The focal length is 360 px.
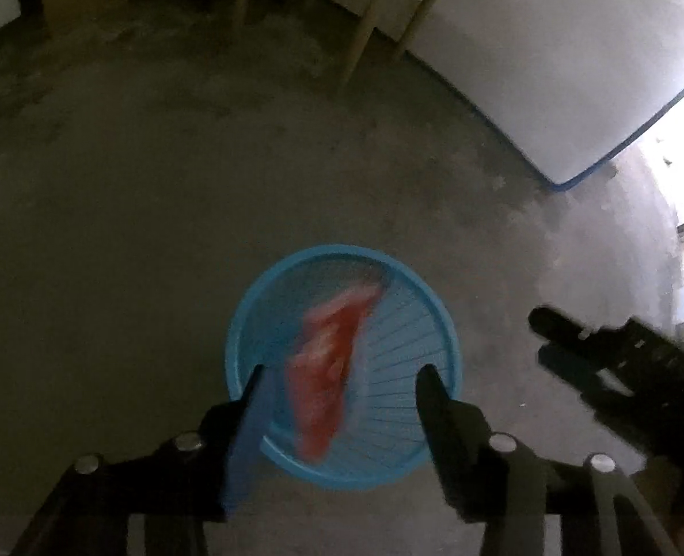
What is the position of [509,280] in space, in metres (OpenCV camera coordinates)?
(0.388, 0.002, 0.759)

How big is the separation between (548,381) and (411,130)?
0.696 metres

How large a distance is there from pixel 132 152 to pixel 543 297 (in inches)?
38.66

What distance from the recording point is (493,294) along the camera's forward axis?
727mm

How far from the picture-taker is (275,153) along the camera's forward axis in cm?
67.4

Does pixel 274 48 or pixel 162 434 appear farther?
pixel 274 48

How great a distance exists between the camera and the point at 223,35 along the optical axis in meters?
0.769

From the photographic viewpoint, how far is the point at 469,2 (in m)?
0.708

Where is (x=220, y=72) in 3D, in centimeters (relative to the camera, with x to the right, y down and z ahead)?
(-29.0, -49.9, 71.6)

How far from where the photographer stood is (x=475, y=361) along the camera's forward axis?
0.655 metres

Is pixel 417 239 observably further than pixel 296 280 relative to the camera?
Yes

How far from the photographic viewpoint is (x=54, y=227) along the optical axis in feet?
1.563

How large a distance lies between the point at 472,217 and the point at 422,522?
661 millimetres

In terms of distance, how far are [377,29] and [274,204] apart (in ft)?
2.671

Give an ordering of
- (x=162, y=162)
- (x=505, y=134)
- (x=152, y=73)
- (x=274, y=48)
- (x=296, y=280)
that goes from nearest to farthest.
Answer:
(x=296, y=280) → (x=162, y=162) → (x=152, y=73) → (x=274, y=48) → (x=505, y=134)

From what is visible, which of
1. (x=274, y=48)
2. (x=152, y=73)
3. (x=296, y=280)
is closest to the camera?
(x=296, y=280)

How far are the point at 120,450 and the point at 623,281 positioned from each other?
1.472 metres

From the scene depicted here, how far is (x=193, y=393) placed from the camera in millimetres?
478

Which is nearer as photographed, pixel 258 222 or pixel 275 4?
pixel 258 222

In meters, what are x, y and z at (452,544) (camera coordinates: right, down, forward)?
(0.212, 0.503, 0.507)

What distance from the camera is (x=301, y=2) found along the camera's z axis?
932 mm

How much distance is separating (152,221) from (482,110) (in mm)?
956

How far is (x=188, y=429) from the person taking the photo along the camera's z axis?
458 millimetres
